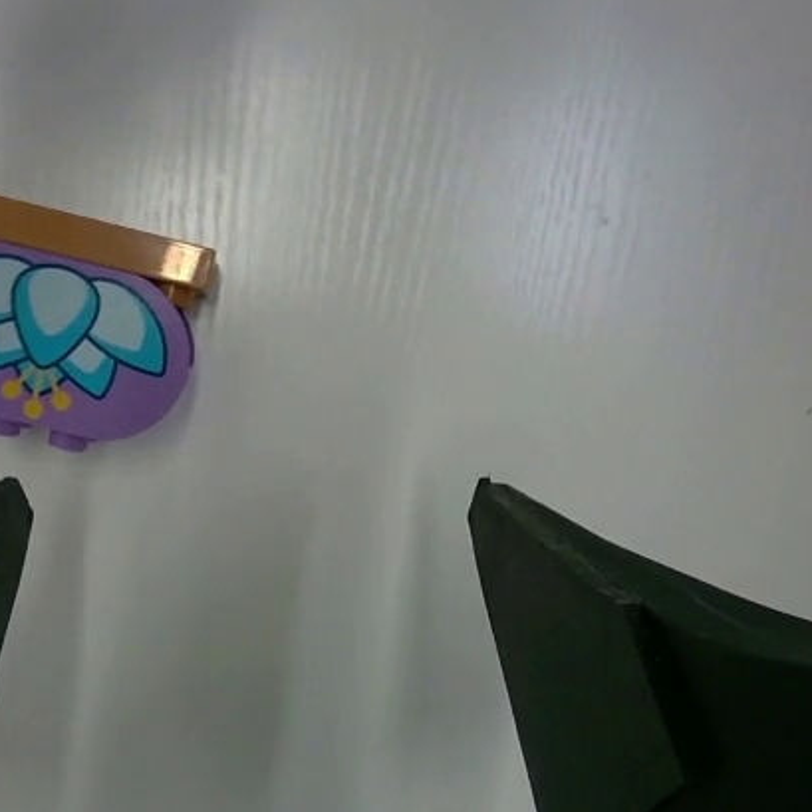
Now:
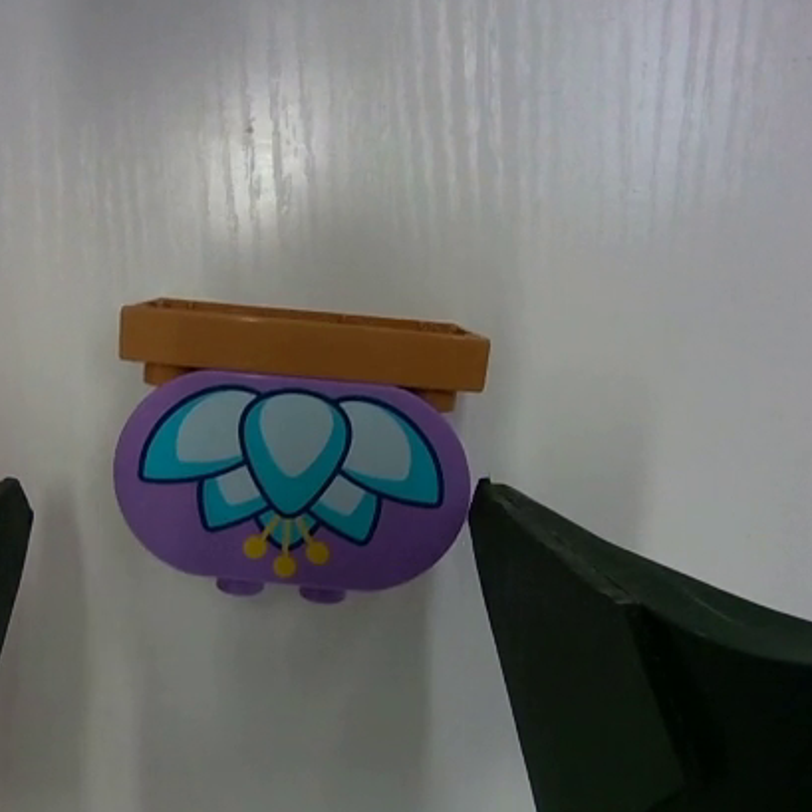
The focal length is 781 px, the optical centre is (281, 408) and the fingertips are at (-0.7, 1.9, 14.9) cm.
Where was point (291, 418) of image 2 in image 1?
[54, 287]
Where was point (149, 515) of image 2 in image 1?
out of view
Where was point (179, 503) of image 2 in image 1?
out of view
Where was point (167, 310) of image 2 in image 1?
out of view
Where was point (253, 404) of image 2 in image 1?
[25, 271]
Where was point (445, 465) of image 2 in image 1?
[170, 343]
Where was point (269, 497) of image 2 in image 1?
[28, 349]
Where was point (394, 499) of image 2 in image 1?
[127, 365]
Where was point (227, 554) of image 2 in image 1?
out of view
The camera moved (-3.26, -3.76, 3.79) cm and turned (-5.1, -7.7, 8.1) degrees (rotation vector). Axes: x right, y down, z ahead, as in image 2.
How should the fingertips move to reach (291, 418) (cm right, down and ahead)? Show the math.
Same point in image 1: (54, 287)
Lens distortion: small
Corrected for the turn = (54, 287) rotated by (5.1, 7.7, -8.1) degrees = (142, 245)
Disparity in y = 245 − 418 = -173 px
Pixels from centre = 245 − 408 = -163 px
Depth = (focal length × move down − pixels from centre × move ahead) / disparity = (781 × (-3.76) − (-163) × 3.79) / (-173) = (-2936.56 − (-617.77)) / (-173) = -2318.79 / (-173) = 13.4 cm
Right of the camera = (x − centre x) × depth / focal length = (291 − 281) × 13.4 / 781 = 0.2 cm
Down from the camera = (y − centre y) × depth / focal length = (418 − 408) × 13.4 / 781 = 0.2 cm
From the fingertips = (right, down, depth) − fingertips = (0.2, 0.2, 13.4) − (-0.7, 1.9, 14.9) = (0.9, -1.7, -1.5) cm
Between the fingers? no
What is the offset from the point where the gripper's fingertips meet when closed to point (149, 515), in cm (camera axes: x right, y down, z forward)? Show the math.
Same point in image 1: out of view, so can't triangulate
Depth by eye ≈ 13.9 cm
Right of the camera = (x − centre x) × depth / focal length = (149 − 281) × 13.9 / 781 = -2.3 cm
Down from the camera = (y − centre y) × depth / focal length = (515 − 408) × 13.9 / 781 = 1.9 cm
From the fingertips = (right, down, depth) − fingertips = (-2.3, 1.9, 13.9) − (-0.7, 1.9, 14.9) = (-1.6, 0.0, -1.0) cm
Between the fingers? yes
